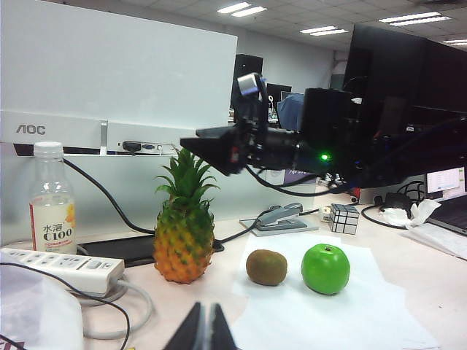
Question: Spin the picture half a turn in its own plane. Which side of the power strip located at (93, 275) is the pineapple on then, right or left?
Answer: left

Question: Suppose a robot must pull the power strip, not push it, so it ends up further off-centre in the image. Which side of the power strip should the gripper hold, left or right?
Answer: left

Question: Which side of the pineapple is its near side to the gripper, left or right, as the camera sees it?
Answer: right

